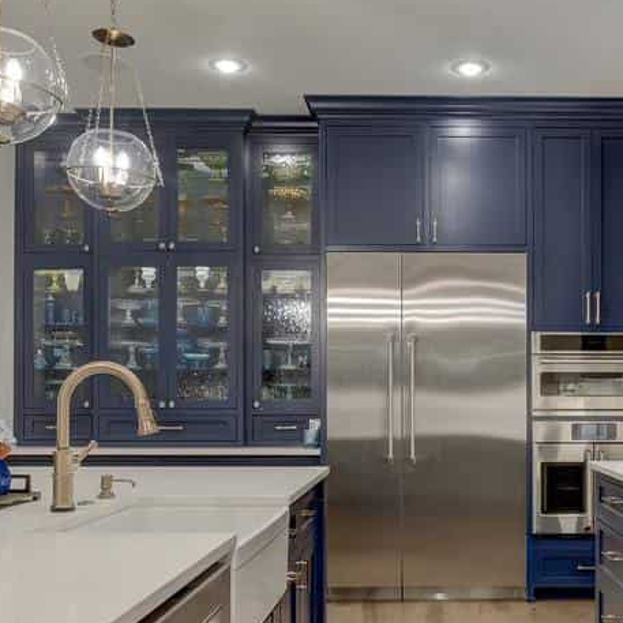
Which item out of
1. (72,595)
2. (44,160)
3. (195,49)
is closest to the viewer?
(72,595)

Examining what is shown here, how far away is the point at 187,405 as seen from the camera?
5.25 m

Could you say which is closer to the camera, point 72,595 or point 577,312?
point 72,595

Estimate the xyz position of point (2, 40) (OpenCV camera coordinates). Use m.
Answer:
(-0.82, -0.73, 2.58)

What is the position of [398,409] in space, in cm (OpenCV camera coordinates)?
(49, 55, 474)

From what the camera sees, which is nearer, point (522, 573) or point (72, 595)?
point (72, 595)

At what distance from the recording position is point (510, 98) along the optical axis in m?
4.82

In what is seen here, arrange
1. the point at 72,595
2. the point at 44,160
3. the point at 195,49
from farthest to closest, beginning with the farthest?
the point at 44,160
the point at 195,49
the point at 72,595

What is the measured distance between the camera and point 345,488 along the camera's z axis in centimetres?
475

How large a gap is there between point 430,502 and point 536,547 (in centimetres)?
64

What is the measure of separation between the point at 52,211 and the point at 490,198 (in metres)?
2.59

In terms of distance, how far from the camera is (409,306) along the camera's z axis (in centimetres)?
478

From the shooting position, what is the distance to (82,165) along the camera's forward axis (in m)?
3.42

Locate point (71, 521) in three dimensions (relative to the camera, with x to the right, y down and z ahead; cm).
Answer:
(-56, 51, 217)

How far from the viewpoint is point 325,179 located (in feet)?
16.2

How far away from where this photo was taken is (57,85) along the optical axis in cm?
271

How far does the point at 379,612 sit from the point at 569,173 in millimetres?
2645

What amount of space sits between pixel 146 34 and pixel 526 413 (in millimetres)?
2689

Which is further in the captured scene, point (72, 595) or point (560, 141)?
point (560, 141)

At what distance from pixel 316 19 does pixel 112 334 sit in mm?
2386

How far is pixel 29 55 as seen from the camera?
2.64 m

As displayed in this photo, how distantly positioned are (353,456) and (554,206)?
1.80 m

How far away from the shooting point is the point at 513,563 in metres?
4.62
